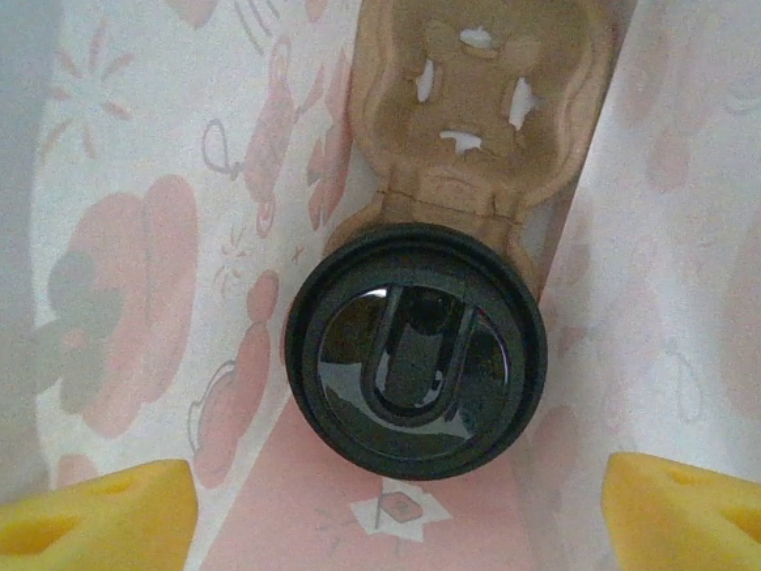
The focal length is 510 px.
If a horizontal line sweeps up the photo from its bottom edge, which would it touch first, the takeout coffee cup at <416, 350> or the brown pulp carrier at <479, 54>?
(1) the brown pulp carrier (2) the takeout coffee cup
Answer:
(2)
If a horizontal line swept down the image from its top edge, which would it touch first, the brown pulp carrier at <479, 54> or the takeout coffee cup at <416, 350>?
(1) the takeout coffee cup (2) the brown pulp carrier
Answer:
(2)
